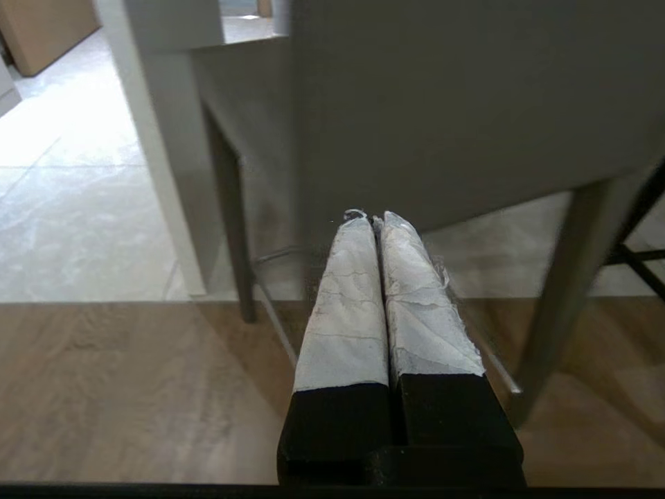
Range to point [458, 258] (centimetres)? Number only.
108.3

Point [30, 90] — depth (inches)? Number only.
74.3

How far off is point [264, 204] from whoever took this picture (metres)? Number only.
1.260

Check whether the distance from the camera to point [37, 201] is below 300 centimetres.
Yes.

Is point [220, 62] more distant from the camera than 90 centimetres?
No.

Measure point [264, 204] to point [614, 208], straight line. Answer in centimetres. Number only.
93.7

